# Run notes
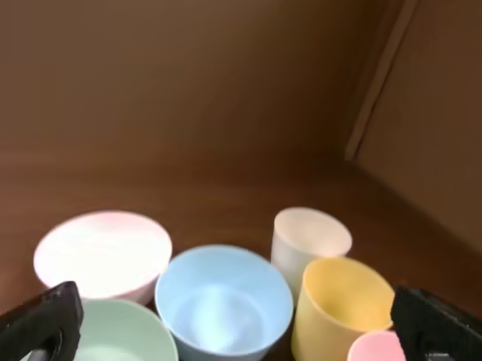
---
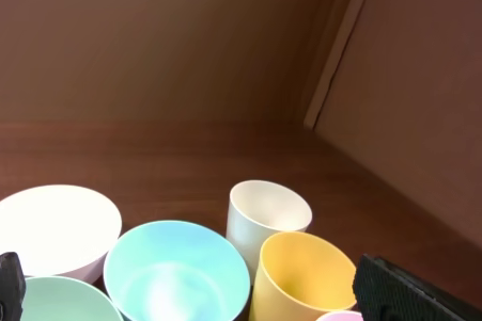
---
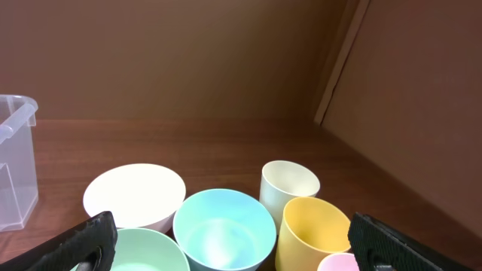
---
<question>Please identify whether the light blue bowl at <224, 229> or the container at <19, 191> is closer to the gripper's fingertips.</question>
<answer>The light blue bowl.</answer>
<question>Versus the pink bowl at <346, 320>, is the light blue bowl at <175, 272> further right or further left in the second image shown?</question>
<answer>Left.</answer>
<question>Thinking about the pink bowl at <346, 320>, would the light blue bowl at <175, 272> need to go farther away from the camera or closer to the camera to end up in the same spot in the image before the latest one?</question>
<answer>Closer.</answer>
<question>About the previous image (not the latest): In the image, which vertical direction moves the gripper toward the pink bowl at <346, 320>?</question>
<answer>Down.</answer>
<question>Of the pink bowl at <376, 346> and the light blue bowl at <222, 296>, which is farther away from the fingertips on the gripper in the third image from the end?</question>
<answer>The light blue bowl.</answer>
